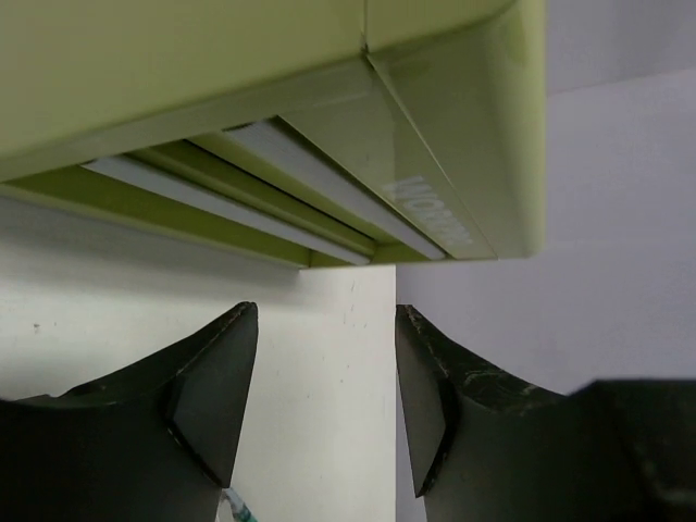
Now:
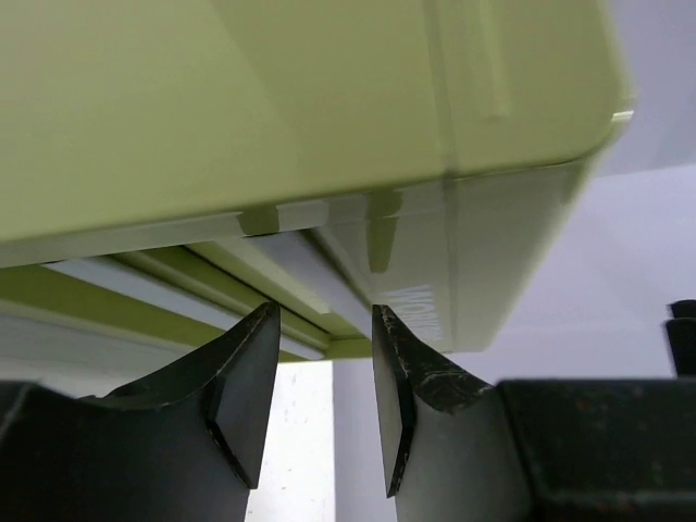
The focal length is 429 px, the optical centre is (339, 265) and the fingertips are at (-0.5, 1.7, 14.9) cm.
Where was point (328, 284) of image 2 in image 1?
[333, 180]
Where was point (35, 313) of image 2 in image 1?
[97, 214]
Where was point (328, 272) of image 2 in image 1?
[323, 166]
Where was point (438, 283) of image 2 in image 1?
[429, 174]
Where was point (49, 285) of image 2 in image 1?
[97, 185]
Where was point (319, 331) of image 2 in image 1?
[362, 236]
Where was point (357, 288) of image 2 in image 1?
[360, 184]
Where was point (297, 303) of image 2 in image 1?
[330, 207]
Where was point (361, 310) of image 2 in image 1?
[384, 213]
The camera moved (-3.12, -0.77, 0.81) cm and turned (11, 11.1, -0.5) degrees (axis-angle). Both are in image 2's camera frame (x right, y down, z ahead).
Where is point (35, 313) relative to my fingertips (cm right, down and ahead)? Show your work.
Match in image 1: (97, 214)
Lens distortion: small
With the camera's turn undone = (97, 214) rotated by (-11, -11.1, 0.5) degrees = (-26, 293)
Shift in x = -26 − 35 = -61 px
Pixels from centre = -26 − 339 = -365 px
Depth = (focal length × move right − pixels from centre × move ahead) ÷ shift = (429 × (-3.12) − (-365) × 0.81) ÷ (-61) = (-1338.48 − (-295.65)) ÷ (-61) = -1042.83 ÷ (-61) = 17.1 cm
Right of the camera ≈ -12.4 cm
Down from the camera ≈ 2.0 cm
From the fingertips = (right, down, depth) − fingertips = (-12.4, 2.0, 17.1) − (-0.5, 1.7, 14.9) = (-11.9, 0.3, 2.2) cm
If I closed now, would that point be between the fingertips? no
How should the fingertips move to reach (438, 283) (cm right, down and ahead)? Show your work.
Match in image 1: (429, 174)
Lens distortion: small
With the camera's turn undone = (429, 174) rotated by (-11, -11.1, 0.5) degrees = (344, 259)
Shift in x = 344 − 438 = -94 px
Pixels from centre = 344 − 339 = 5 px
Depth = (focal length × move right − pixels from centre × move ahead) ÷ shift = (429 × (-3.12) − 5 × 0.81) ÷ (-94) = (-1338.48 − 4.05) ÷ (-94) = -1342.53 ÷ (-94) = 14.3 cm
Right of the camera = (x − centre x) × depth ÷ focal length = (438 − 339) × 14.3 ÷ 429 = 3.3 cm
Down from the camera = (y − centre y) × depth ÷ focal length = (283 − 265) × 14.3 ÷ 429 = 0.6 cm
From the fingertips = (right, down, depth) − fingertips = (3.3, 0.6, 14.3) − (-0.5, 1.7, 14.9) = (3.8, -1.1, -0.6) cm
If I closed now, would that point be between the fingertips? maybe
